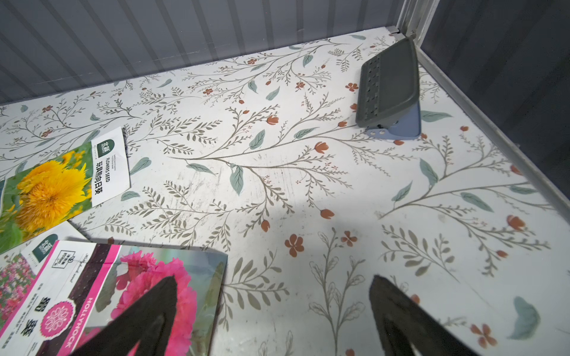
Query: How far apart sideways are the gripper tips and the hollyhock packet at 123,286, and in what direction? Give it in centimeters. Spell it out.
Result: Thirteen centimetres to the left.
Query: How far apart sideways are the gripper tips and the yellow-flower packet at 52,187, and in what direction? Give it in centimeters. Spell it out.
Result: Twenty-seven centimetres to the left.
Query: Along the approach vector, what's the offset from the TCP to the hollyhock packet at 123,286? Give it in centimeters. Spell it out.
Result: Five centimetres.
